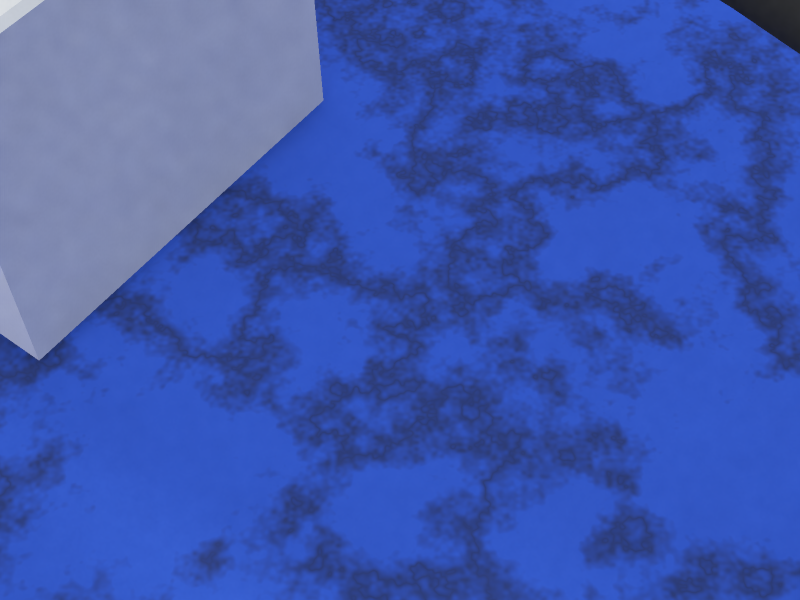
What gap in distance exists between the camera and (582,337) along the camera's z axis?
0.371 m

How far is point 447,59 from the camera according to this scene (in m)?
0.437

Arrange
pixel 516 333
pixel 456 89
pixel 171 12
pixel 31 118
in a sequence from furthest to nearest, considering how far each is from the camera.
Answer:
1. pixel 456 89
2. pixel 516 333
3. pixel 171 12
4. pixel 31 118

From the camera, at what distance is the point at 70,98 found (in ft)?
1.069

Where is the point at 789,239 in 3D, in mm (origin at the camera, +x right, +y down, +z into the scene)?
(111, -17, 390)

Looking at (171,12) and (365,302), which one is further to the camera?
(365,302)

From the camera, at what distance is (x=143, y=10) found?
0.332 metres

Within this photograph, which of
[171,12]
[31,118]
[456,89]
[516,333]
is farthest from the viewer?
[456,89]

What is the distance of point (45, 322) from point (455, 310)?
0.110 meters

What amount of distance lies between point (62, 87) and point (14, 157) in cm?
2.0

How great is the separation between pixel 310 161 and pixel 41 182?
0.331 feet

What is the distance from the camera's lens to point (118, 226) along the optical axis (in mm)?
367

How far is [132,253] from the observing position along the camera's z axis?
14.92 inches

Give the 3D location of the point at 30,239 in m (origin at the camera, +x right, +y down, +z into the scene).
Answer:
(-0.092, -0.015, 0.339)

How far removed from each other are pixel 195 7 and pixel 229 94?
0.037 m

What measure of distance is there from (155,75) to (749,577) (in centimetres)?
19.3

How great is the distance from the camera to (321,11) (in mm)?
452

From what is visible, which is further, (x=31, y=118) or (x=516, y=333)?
(x=516, y=333)

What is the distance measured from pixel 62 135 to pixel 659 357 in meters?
0.165

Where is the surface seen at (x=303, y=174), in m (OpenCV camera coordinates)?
(-0.029, -0.038, 0.409)

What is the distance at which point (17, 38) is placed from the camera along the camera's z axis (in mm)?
301

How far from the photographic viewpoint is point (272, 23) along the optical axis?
1.249 feet
